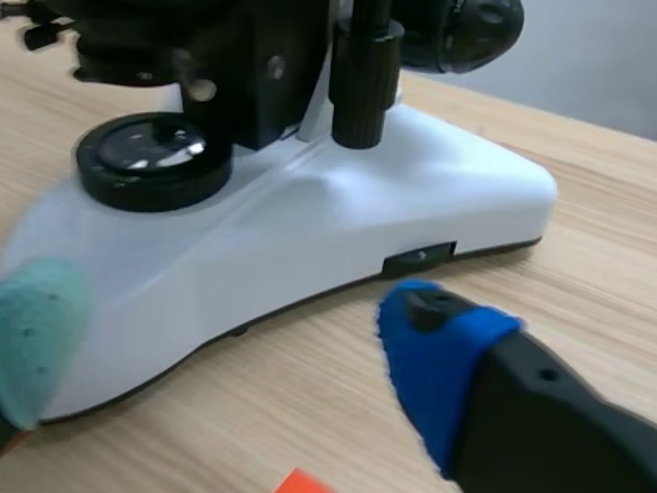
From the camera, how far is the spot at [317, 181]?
I'd estimate 27.7 cm.
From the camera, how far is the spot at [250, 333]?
I'd estimate 28.7 cm.
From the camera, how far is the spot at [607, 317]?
I'd estimate 31.9 cm.
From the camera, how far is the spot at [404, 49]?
I'd estimate 27.7 cm.
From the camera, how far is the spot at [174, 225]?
I'd estimate 23.4 cm.
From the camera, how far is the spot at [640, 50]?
I'd estimate 125.7 cm.
